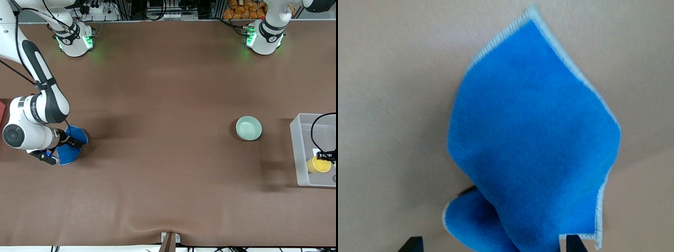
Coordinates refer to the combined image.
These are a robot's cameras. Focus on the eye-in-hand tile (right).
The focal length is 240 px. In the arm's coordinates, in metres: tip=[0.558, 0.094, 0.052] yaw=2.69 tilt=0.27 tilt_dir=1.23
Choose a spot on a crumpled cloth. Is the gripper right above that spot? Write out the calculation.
Crumpled cloth: at (536, 150)
Going straight down, the gripper lands at: (496, 239)
Error right in the picture ≈ 0.029 m
Error up in the picture ≈ 0.057 m
Picture right, in the arm's axes = (cos(yaw), sin(yaw)) = (cos(2.69), sin(2.69)) = (-0.900, 0.436)
Picture up, in the arm's axes = (-sin(yaw), cos(yaw)) = (-0.436, -0.900)
Move = error right × picture right + error up × picture up = 0.029 × (-0.900, 0.436) + 0.057 × (-0.436, -0.900) = (-0.051, -0.039) m
Target = tip + move = (0.558, 0.094) + (-0.051, -0.039) = (0.507, 0.055) m
Distance to move = √((-0.051)² + (-0.039)²) = 0.064 m
Lined up (within 0.02 m)? 0.064 ≥ 0.02, so no
